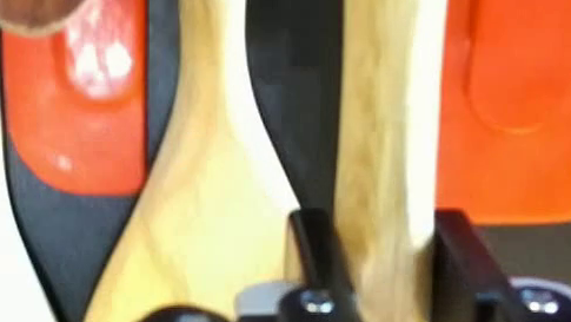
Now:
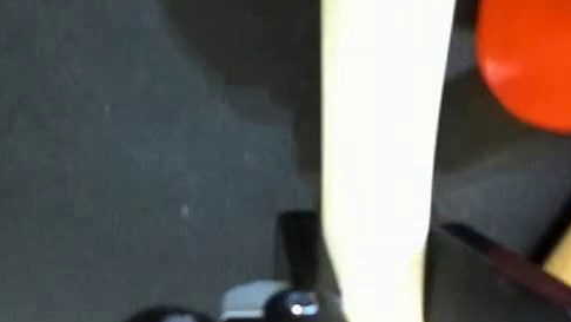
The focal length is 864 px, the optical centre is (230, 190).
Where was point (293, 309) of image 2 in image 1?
on the gripper
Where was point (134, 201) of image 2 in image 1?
out of view
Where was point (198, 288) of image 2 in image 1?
out of view
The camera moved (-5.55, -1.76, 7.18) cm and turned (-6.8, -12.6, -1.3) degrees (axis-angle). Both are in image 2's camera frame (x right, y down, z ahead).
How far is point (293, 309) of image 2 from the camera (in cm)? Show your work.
Same point in image 1: it moves with the camera, so can't triangulate
Depth by eye: about 12.6 cm
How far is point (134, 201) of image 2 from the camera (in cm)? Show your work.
Same point in image 1: out of view, so can't triangulate
Depth by eye: about 21.2 cm
